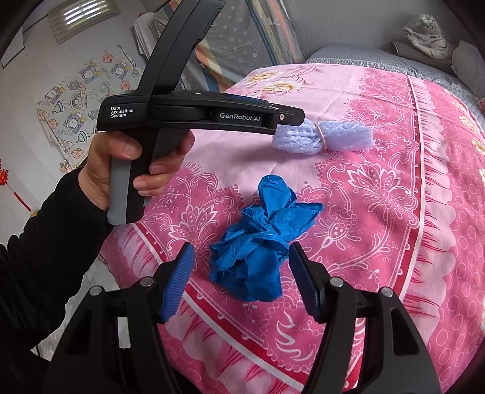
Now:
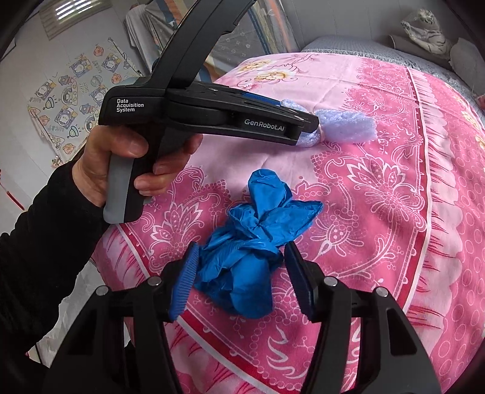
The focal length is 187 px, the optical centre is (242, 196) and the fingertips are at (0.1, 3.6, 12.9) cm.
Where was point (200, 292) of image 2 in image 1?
[215, 283]
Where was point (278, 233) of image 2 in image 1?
[285, 229]
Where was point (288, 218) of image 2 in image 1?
[293, 217]
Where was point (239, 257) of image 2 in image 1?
[252, 249]
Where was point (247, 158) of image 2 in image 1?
[258, 166]
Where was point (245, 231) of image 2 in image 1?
[257, 226]
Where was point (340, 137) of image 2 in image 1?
[341, 146]
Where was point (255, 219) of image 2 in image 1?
[265, 217]
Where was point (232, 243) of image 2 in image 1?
[246, 236]
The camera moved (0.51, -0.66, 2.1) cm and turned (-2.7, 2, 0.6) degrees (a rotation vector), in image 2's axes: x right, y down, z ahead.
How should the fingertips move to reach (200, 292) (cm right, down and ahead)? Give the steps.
Same point in image 1: (215, 283)
Lens distortion: too large to triangulate
Depth: about 12.4 cm
Right of the camera: about -3.1 cm
Down from the camera: about 7.2 cm
From the fingertips = (right, down, depth) - fingertips = (-3.1, 7.2, 12.4) - (0.1, 3.6, 12.9) = (-3.2, 3.6, -0.5) cm
Between the fingers? no
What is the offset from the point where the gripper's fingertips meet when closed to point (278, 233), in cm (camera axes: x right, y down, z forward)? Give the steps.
Same point in image 1: (285, 229)
Lens distortion: small
Without the rotation = (285, 229) rotated by (2.7, -2, -0.6) degrees = (278, 219)
Parallax in y = 219 - 233 = -14 px
Pixels from centre = 219 - 196 = 23 px
Depth = (focal length * move down - pixels from centre * move ahead) / parallax = (187 * (-0.66) - 23 * 2.1) / (-14) = (-123.42 - 48.3) / (-14) = -171.72 / (-14) = 12.3 cm
Right of the camera = (x - centre x) * depth / focal length = (278 - 242) * 12.3 / 187 = 2.4 cm
Down from the camera = (y - centre y) * depth / focal length = (233 - 196) * 12.3 / 187 = 2.4 cm
From the fingertips = (right, down, depth) - fingertips = (2.4, 2.4, 12.3) - (0.1, 3.6, 12.9) = (2.3, -1.2, -0.6) cm
Between the fingers? maybe
